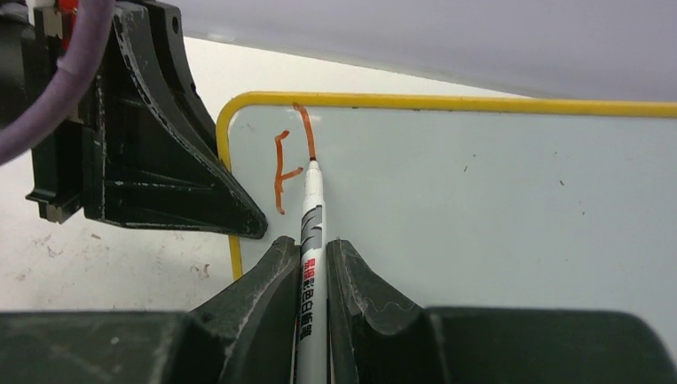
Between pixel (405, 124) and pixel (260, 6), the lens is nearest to pixel (405, 124).
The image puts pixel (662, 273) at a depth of 21 cm.
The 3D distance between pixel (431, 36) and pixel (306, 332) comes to 52 cm.
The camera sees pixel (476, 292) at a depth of 21 cm.
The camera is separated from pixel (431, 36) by 54 cm.
